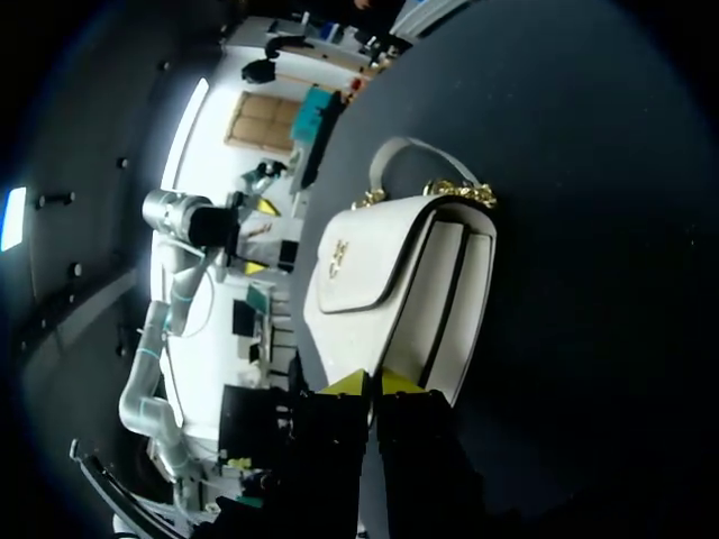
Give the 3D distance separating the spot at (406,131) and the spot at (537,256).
Roughly 9.0 inches.

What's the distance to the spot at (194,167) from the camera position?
Roughly 90.2 inches.

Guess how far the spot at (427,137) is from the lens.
Roughly 8.2 inches.

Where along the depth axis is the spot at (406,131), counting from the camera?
Roughly 9.9 inches.

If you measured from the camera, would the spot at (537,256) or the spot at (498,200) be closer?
The spot at (537,256).

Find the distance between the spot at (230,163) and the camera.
Roughly 97.2 inches.

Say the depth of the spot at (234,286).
Roughly 113.4 inches.

